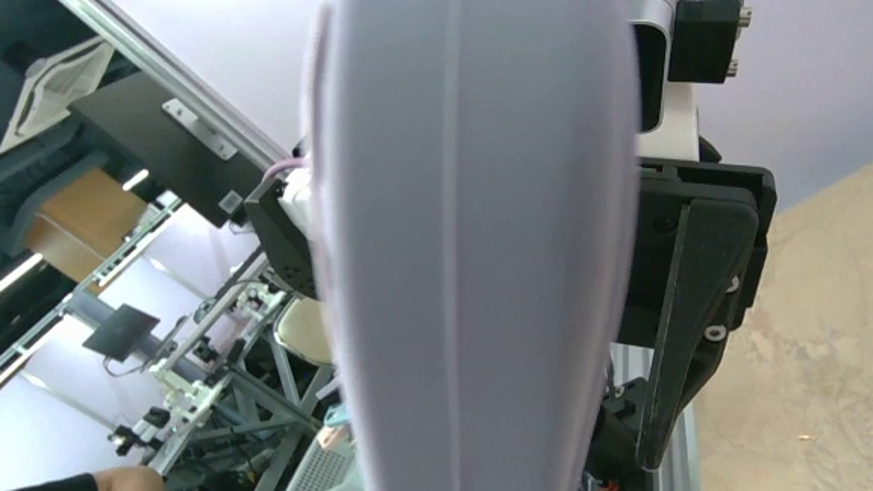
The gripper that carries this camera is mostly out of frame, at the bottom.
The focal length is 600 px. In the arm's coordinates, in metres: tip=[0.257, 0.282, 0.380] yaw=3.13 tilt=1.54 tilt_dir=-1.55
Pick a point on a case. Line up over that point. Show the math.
Case: pixel (467, 256)
Where the gripper would land: below the image
Offset right in the image ~ 0.037 m
Offset up in the image ~ -0.029 m (measured in the arm's xy plane; from this camera angle, the point appears above the landing spot)
Image right, in the arm's axes = (cos(yaw), sin(yaw)) = (cos(3.13), sin(3.13)) = (-1.000, 0.012)
Image up, in the arm's axes = (-sin(yaw), cos(yaw)) = (-0.012, -1.000)
Move = offset right * image right + offset up * image up = 0.037 * (-1.000, 0.012) + (-0.029) * (-0.012, -1.000) = (-0.037, 0.029) m
Goal = tip + move = (0.257, 0.282) + (-0.037, 0.029) = (0.220, 0.311) m
Distance to move = sqrt((-0.037)**2 + 0.029**2) = 0.047 m
Lined up already (within 0.02 m)? 0.047 >= 0.02, so no
